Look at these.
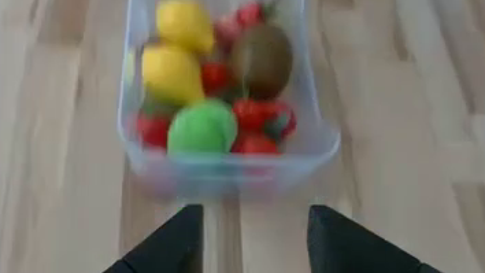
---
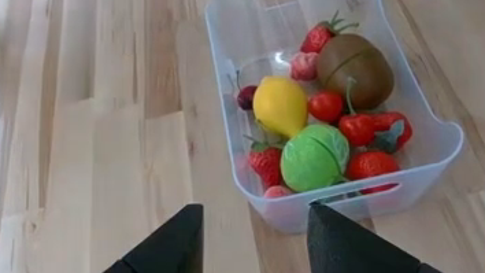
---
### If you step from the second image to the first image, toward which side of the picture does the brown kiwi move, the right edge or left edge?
left edge

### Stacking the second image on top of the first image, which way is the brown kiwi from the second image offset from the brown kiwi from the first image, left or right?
right

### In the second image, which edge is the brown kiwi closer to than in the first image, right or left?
right

